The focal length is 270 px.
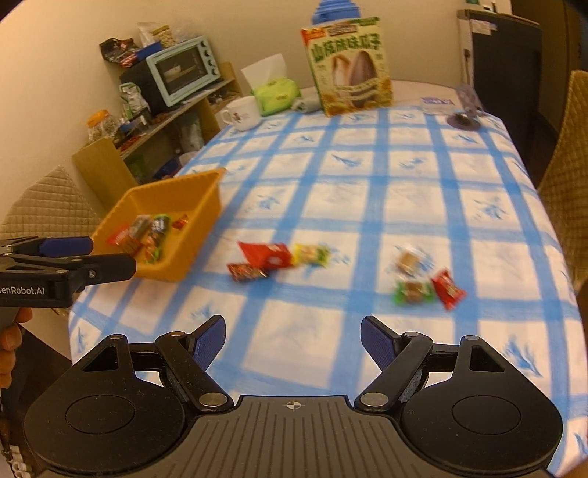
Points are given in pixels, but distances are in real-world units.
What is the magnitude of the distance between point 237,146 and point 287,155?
0.178 metres

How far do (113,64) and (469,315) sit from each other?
66.80 inches

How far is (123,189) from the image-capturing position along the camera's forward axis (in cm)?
95.2

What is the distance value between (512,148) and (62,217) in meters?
1.399

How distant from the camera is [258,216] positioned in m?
0.424

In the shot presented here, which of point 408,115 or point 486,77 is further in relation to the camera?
point 486,77

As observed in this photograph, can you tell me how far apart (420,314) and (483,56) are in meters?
0.974

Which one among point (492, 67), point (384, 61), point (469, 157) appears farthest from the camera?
point (492, 67)

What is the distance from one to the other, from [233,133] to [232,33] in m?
0.915

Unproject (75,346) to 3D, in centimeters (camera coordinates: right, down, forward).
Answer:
(-37.3, 15.7, 33.9)

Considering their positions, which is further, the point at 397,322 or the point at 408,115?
the point at 408,115

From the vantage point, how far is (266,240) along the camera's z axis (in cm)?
38.1

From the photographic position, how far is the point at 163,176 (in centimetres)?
120.8

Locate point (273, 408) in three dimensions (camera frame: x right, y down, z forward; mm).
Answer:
(-4, 34, 55)

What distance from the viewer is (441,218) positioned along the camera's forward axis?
1.075ft

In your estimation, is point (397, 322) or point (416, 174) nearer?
point (397, 322)

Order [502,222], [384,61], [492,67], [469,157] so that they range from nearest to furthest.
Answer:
[502,222] → [469,157] → [384,61] → [492,67]

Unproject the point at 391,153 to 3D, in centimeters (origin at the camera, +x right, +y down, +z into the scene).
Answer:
(17.9, -18.3, 45.6)

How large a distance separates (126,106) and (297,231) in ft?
4.268

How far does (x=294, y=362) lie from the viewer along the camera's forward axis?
0.843 ft

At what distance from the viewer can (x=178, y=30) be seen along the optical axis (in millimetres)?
978

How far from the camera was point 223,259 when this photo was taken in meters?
0.380

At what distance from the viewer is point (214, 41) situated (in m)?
1.141
